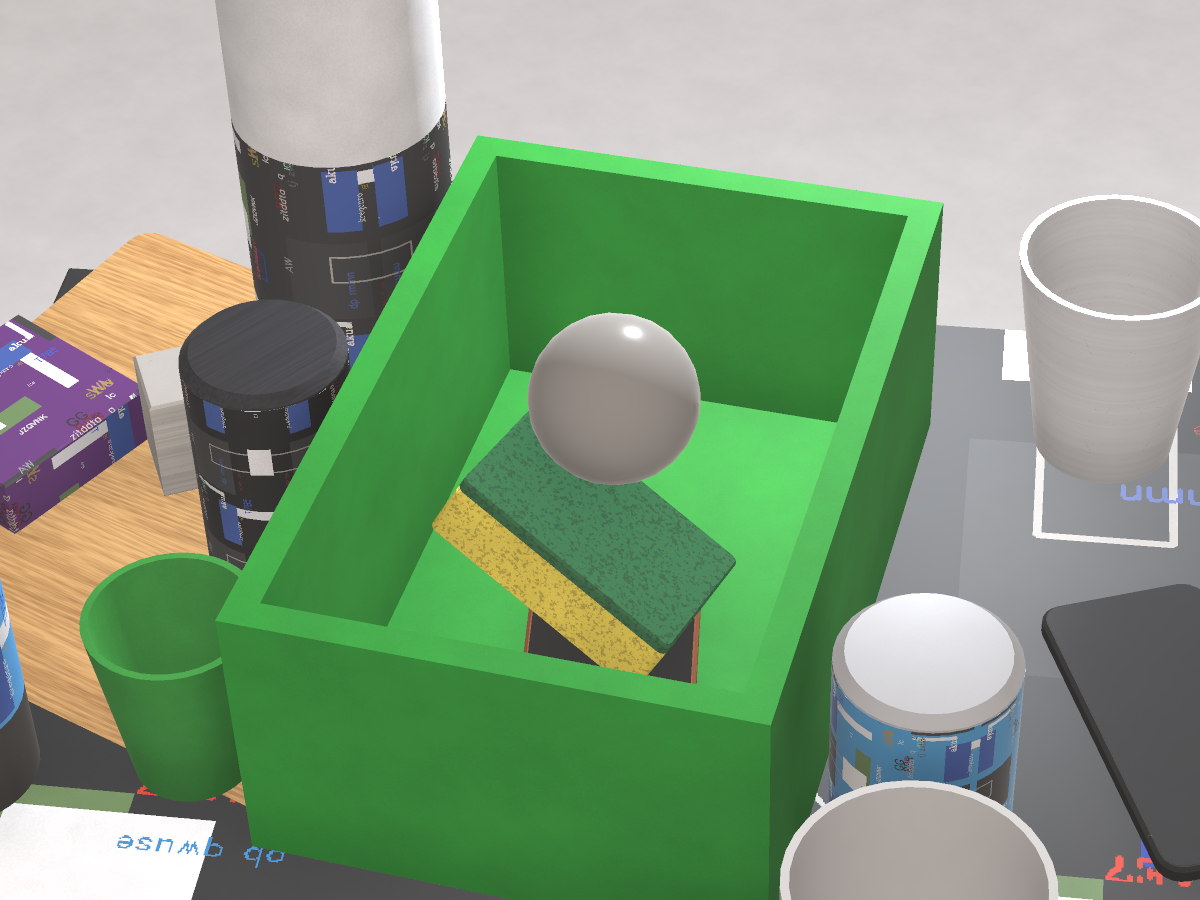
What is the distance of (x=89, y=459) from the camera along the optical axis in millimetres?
1255

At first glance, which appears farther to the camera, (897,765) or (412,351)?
(412,351)

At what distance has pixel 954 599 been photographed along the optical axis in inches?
40.14

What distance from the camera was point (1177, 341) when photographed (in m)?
1.183

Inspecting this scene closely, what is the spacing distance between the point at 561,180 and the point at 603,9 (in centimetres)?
182.4

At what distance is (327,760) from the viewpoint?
1059 millimetres

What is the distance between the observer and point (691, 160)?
9.240 feet

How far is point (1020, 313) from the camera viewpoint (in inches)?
103.43

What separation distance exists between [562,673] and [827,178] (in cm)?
183.2

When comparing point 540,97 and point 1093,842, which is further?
point 540,97

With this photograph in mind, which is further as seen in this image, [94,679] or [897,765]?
[94,679]

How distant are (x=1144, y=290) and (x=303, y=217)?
0.358 m

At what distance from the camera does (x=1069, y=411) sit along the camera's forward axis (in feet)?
3.995

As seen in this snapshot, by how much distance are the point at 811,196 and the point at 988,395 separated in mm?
145

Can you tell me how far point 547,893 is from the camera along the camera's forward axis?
1.074 metres

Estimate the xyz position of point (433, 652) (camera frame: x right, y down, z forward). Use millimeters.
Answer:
(-58, 70, 1011)

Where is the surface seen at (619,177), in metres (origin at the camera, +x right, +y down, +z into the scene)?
(0.008, -0.113, 1.217)

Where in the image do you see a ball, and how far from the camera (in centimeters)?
(614, 399), 109.8 centimeters
